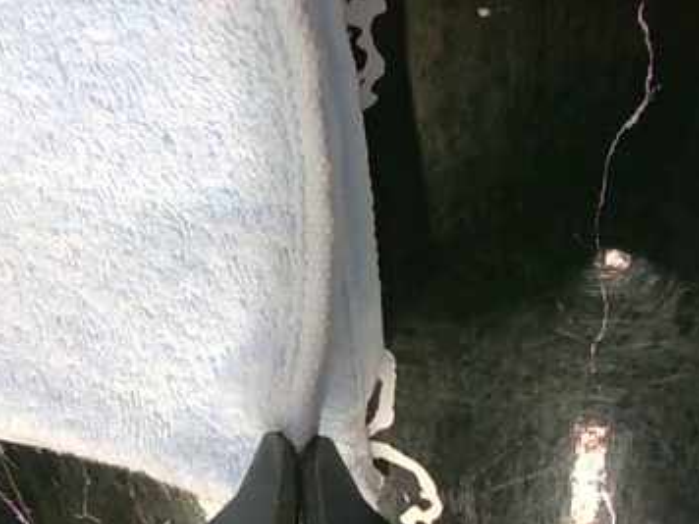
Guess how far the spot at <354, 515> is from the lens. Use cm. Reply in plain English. The spot at <354, 515> lies at roughly 9.7 centimeters from the camera.
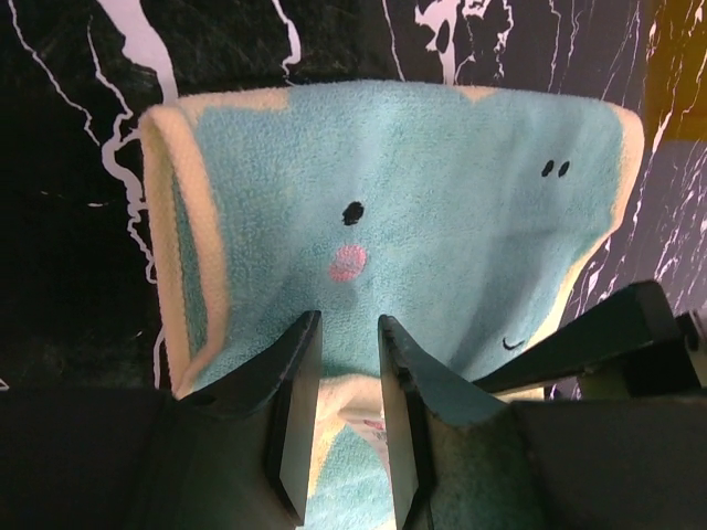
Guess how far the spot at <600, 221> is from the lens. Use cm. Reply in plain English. The spot at <600, 221> lies at roughly 23.6 centimeters from the camera.
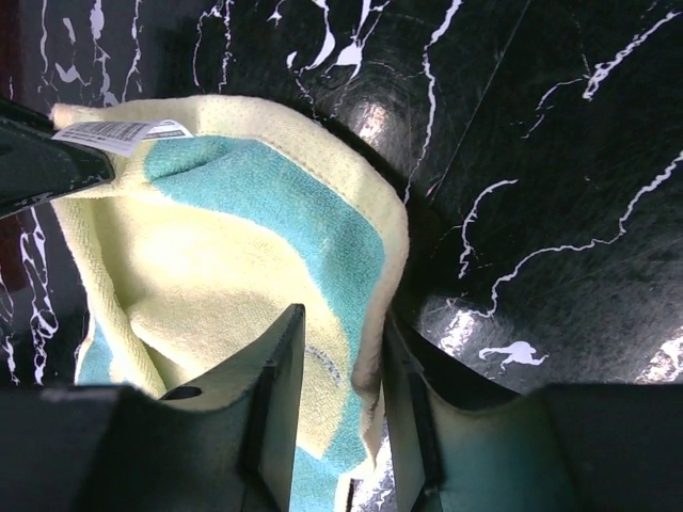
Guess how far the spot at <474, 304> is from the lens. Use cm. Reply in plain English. The spot at <474, 304> lies at roughly 15.7 centimeters from the camera.
